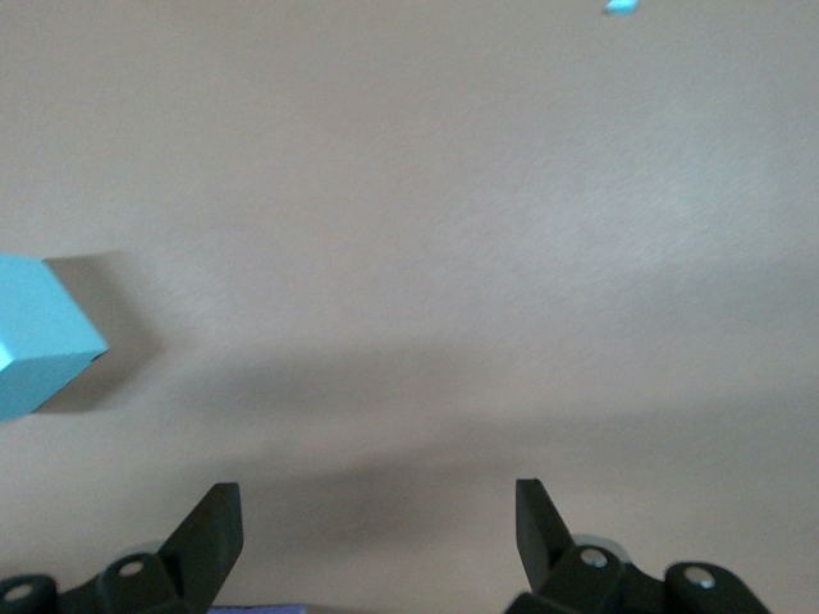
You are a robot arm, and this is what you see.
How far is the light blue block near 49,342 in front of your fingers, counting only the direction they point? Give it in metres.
0.067 metres
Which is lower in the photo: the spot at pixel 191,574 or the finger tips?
The spot at pixel 191,574
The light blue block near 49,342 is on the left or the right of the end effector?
Left
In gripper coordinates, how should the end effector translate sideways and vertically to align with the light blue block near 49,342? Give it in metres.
0.155 metres left, 0.037 metres up
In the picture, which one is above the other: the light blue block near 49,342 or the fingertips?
The light blue block near 49,342
